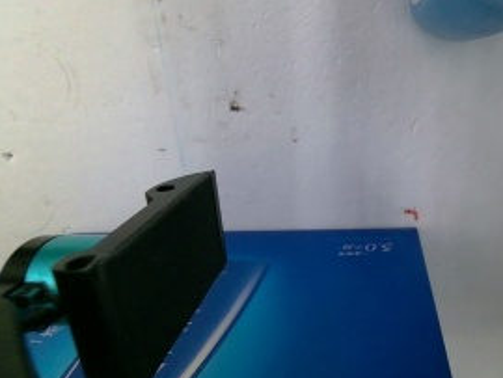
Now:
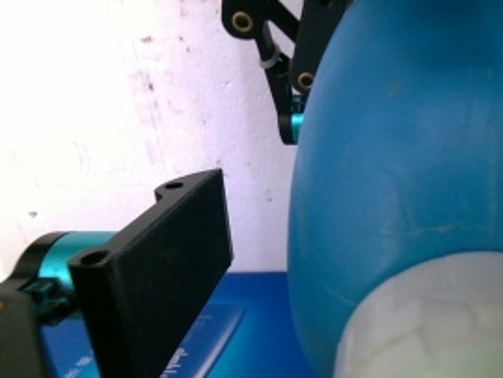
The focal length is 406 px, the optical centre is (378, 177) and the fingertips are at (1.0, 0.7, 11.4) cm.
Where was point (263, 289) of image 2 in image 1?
[287, 246]
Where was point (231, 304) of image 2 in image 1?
[251, 260]
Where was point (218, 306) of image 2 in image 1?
[235, 262]
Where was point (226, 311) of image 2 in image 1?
[245, 267]
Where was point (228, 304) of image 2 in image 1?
[246, 260]
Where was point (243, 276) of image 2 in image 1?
[261, 234]
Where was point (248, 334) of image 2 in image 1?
[275, 287]
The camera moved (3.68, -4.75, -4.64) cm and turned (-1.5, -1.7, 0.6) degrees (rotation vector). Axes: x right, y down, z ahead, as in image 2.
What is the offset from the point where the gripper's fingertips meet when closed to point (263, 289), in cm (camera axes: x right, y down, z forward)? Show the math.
Match in image 1: (287, 246)
Lens distortion: small
Corrected for the turn = (287, 246) rotated by (1.5, 1.7, -0.6) degrees = (301, 236)
Disparity in y = 236 - 289 = -53 px
Pixels from centre = 236 - 177 = 59 px
Depth = (focal length * move down - pixels from centre * move ahead) / disparity = (406 * (-4.75) - 59 * (-4.64)) / (-53) = (-1928.5 - (-273.76)) / (-53) = -1654.74 / (-53) = 31.2 cm
Right of the camera = (x - centre x) * depth / focal length = (263 - 378) * 31.2 / 406 = -8.8 cm
Down from the camera = (y - centre y) * depth / focal length = (289 - 177) * 31.2 / 406 = 8.6 cm
Offset = (right, down, depth) - fingertips = (-8.8, 8.6, 31.2) - (1.0, 0.7, 11.4) = (-9.8, 7.9, 19.8) cm
Would the fingertips close on that exact spot? no
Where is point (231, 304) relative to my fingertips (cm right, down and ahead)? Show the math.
Match in image 1: (251, 260)
Lens distortion: small
Corrected for the turn = (251, 260) rotated by (1.5, 1.7, -0.6) degrees = (266, 250)
Disparity in y = 250 - 304 = -54 px
Pixels from centre = 250 - 177 = 73 px
Depth = (focal length * move down - pixels from centre * move ahead) / disparity = (406 * (-4.75) - 73 * (-4.64)) / (-54) = (-1928.5 - (-338.72)) / (-54) = -1589.78 / (-54) = 29.4 cm
Right of the camera = (x - centre x) * depth / focal length = (231 - 378) * 29.4 / 406 = -10.6 cm
Down from the camera = (y - centre y) * depth / focal length = (304 - 177) * 29.4 / 406 = 9.2 cm
Offset = (right, down, depth) - fingertips = (-10.6, 9.2, 29.4) - (1.0, 0.7, 11.4) = (-11.6, 8.5, 18.0) cm
Would the fingertips close on that exact spot? no
